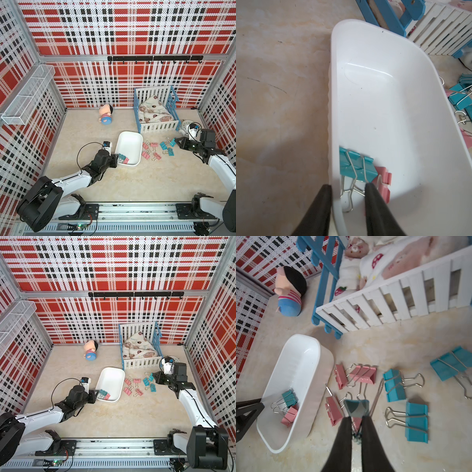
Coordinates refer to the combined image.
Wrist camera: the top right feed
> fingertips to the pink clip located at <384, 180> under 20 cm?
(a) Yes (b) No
(a)
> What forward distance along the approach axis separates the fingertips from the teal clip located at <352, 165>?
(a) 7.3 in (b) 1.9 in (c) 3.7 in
(b)
